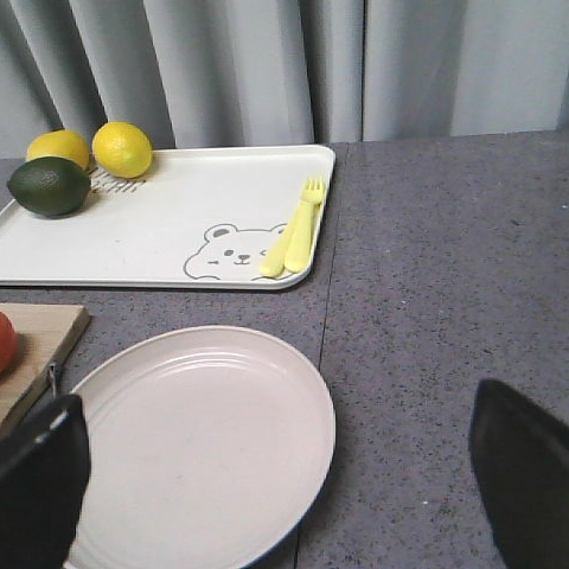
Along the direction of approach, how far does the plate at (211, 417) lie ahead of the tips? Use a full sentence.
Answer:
Along where the gripper points, the separation between its tips and the plate at (211, 417) is 25.6 centimetres.
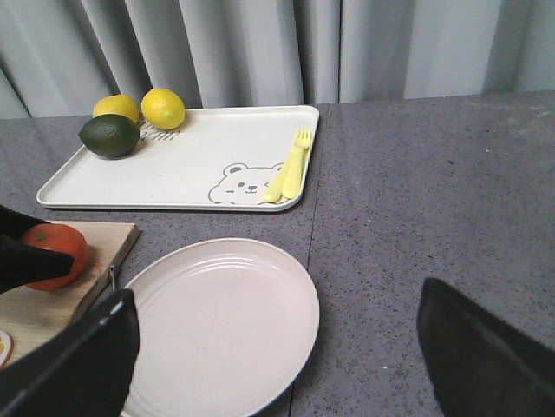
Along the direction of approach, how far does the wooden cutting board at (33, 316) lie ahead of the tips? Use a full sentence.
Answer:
Along where the gripper points, the separation between its tips and the wooden cutting board at (33, 316) is 25.6 centimetres.
